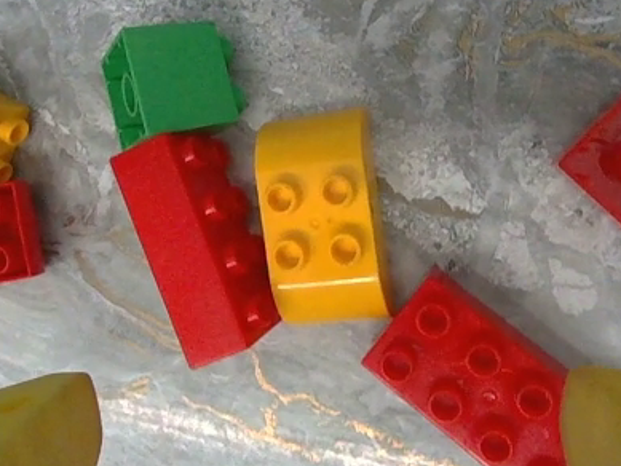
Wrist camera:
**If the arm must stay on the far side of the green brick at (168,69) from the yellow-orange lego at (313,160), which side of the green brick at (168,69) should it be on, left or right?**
left

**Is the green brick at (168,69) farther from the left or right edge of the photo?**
right

